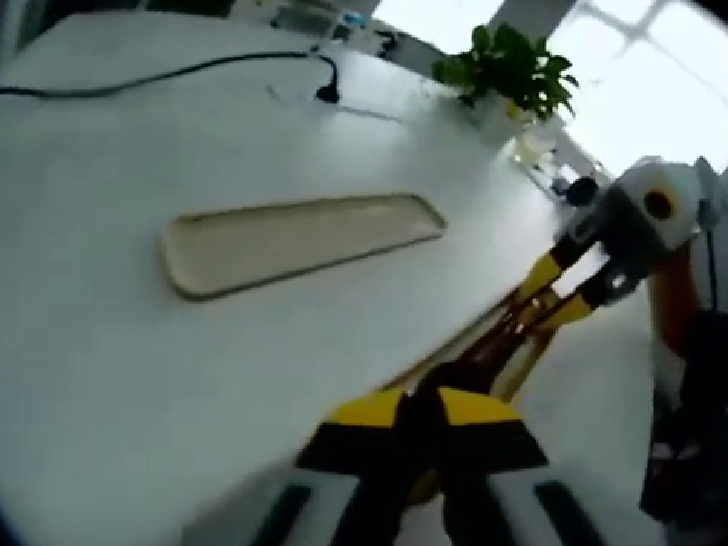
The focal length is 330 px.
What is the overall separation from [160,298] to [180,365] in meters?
0.036

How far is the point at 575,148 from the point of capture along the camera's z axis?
1843 mm

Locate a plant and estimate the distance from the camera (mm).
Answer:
[515, 62], 707 mm

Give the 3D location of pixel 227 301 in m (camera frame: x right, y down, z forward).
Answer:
(-0.070, 0.015, 0.153)

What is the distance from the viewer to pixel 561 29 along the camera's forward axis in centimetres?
169.5

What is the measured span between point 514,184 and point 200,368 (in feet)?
1.978

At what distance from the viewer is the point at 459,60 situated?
772 millimetres

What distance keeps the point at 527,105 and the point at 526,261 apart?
715 mm

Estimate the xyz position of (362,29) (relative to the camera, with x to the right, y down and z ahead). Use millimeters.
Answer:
(-126, -2282, 2420)

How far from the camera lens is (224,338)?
0.139m

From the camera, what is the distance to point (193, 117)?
0.247 metres

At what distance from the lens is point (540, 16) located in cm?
177.3

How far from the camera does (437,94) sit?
3.140ft

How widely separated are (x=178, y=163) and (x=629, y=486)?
431 mm

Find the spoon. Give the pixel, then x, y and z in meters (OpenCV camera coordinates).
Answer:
(494, 342), at (0.085, 0.048, 0.198)

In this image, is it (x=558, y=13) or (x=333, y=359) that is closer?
(x=333, y=359)

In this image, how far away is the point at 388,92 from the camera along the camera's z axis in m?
0.629

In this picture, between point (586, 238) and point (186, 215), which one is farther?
point (586, 238)

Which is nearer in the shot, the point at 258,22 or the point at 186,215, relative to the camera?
the point at 186,215
